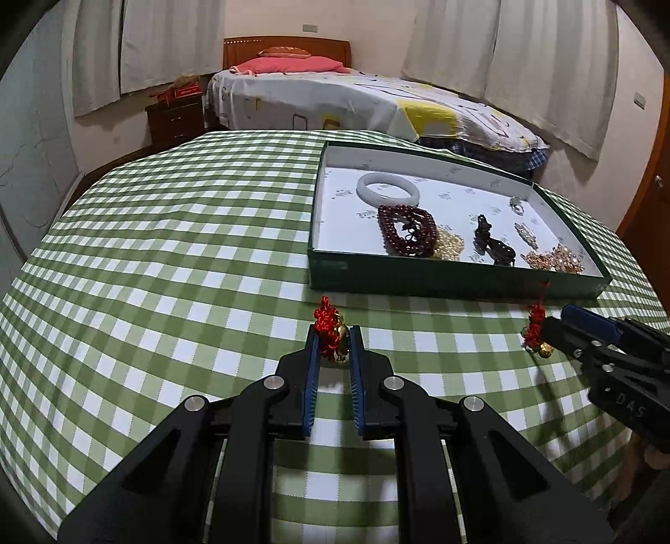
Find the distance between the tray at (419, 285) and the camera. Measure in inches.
6.4
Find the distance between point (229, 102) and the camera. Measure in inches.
51.0
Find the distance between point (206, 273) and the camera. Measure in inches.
6.8
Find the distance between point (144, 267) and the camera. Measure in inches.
6.7
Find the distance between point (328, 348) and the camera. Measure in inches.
4.5
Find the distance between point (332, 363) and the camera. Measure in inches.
5.3
